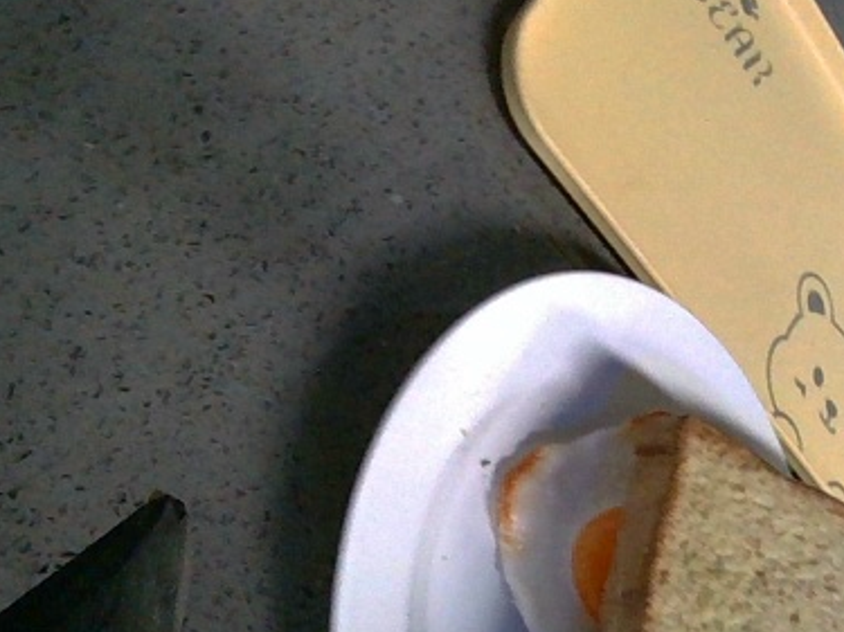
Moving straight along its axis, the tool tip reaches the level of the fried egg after 0.116 m.
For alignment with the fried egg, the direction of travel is right.
